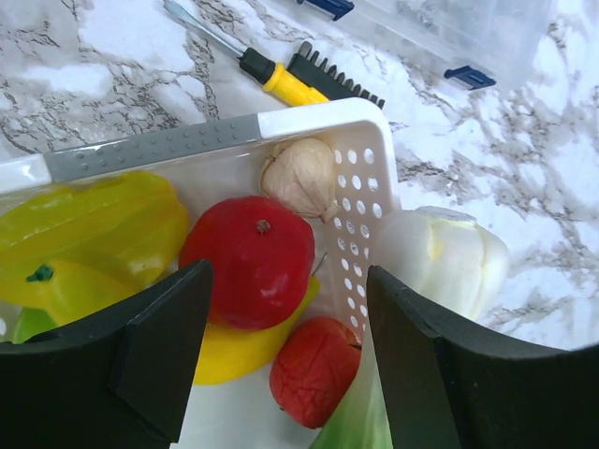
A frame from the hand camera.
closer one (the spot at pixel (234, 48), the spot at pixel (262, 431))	the spot at pixel (234, 48)
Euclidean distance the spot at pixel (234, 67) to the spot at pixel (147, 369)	7.5 inches
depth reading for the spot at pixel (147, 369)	3.5 inches
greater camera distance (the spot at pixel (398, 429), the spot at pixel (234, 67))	the spot at pixel (234, 67)
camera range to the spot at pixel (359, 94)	10.1 inches
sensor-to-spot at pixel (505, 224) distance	13.5 inches
